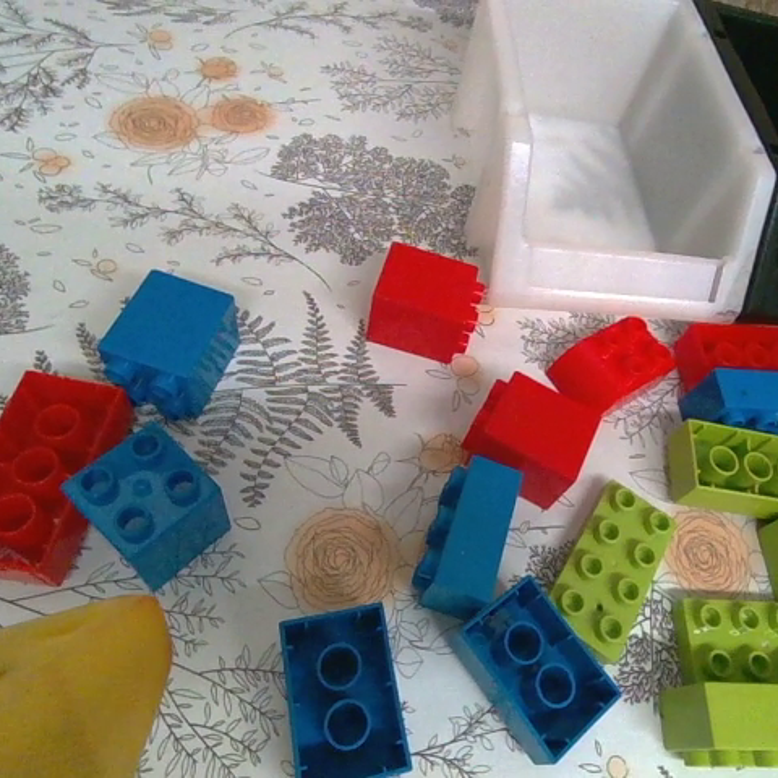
Copying the photo's arrangement of the blue lego @ (342, 689) and the blue brick @ (548, 688) onto a shelf, which side would the blue brick @ (548, 688) occupy, right or left?
right

Suppose the blue lego @ (342, 689) is moved to where the blue brick @ (548, 688) now sits. Which way does it go in the image, right or left?
right

